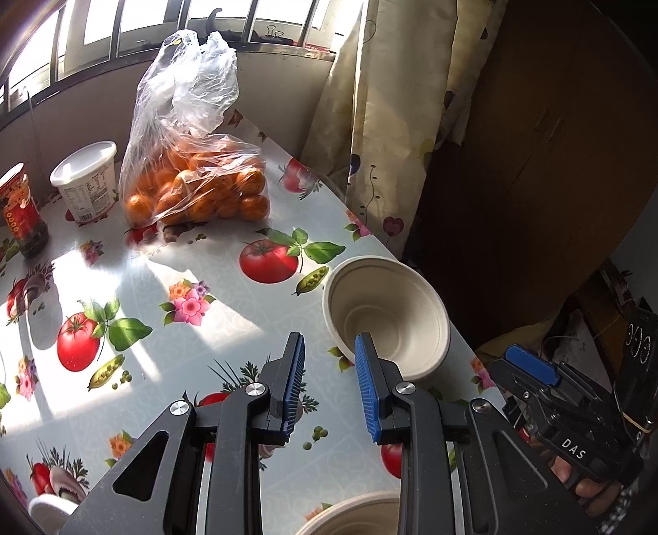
### For my depth test, please say which of the spot at pixel column 320, row 334 and the spot at pixel column 472, row 417 is the farther object.
The spot at pixel column 320, row 334, it's more distant.

### What is the distance between the spot at pixel column 373, row 123 and the beige paper bowl near column 387, row 317, measured point to point?
Somewhere around 0.337 m.

### Distance of the floral tablecloth near column 198, row 288 from the lens?
Around 0.241 m.

### Report the depth value at the beige paper bowl near column 387, row 317.
That's 0.273 m.

### Estimate the distance from the camera to the spot at pixel column 414, row 196.
Close to 0.464 m.

